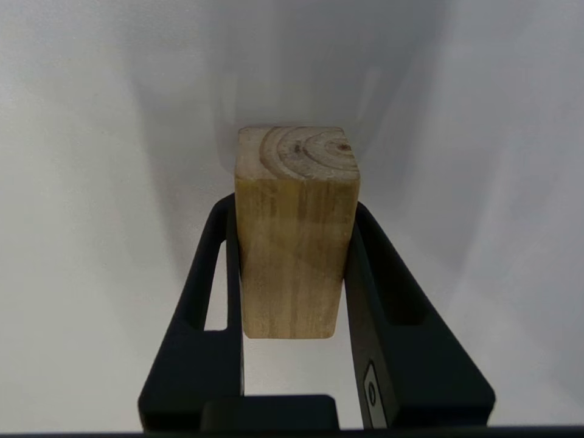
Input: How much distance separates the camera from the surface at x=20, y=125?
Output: The depth is 4.3 inches.
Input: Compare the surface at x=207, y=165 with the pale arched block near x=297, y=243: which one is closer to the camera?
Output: The pale arched block near x=297, y=243 is closer to the camera.
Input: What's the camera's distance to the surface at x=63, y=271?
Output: Approximately 5.7 inches.
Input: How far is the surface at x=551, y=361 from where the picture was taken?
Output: The surface at x=551, y=361 sits about 8.1 inches away.
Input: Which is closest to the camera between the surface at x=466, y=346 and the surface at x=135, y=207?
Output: The surface at x=135, y=207, it seems.
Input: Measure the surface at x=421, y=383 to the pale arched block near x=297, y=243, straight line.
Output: About 1.7 inches.
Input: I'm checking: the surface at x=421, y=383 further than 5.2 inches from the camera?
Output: nope
